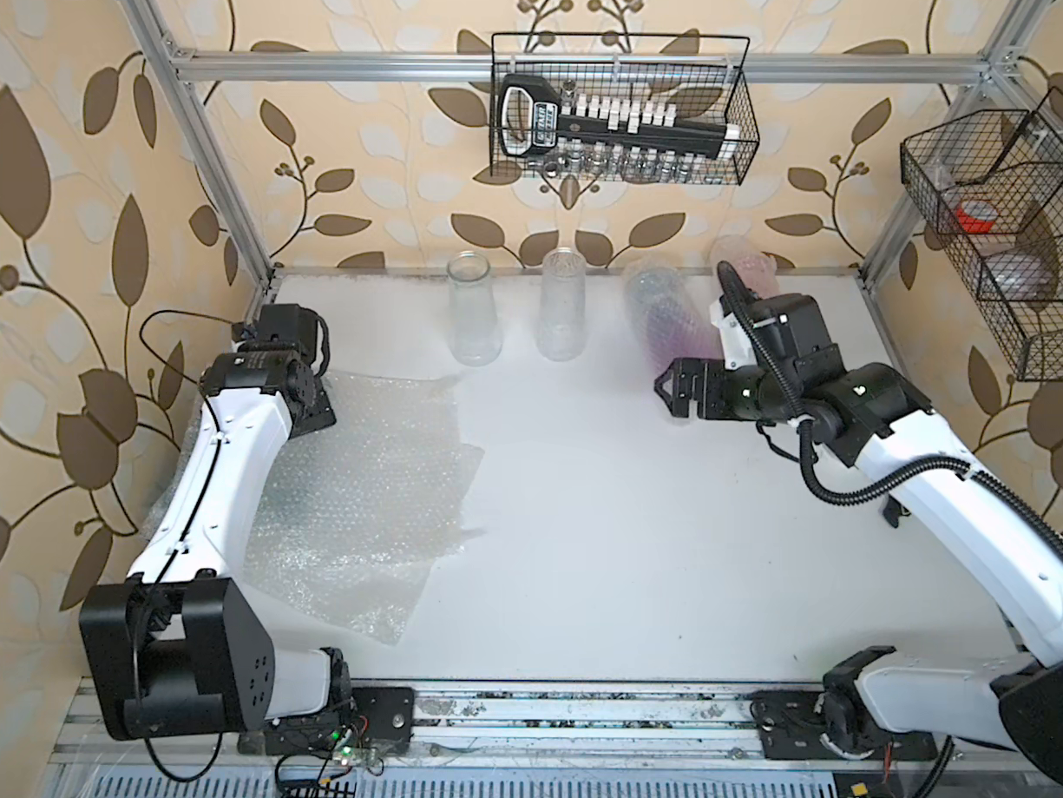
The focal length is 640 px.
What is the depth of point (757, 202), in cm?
114.2
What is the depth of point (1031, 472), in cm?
88.2
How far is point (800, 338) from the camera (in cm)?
57.7
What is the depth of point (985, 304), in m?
0.77
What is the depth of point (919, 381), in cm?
112.7
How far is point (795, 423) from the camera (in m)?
0.54
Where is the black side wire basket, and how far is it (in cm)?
(1042, 221), 81.6 cm
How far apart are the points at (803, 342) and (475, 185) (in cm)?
69.2
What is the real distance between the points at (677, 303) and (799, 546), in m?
0.41
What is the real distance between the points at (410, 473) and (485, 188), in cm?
50.2
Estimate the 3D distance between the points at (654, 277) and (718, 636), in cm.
55.6
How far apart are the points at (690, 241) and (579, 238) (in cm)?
20.8
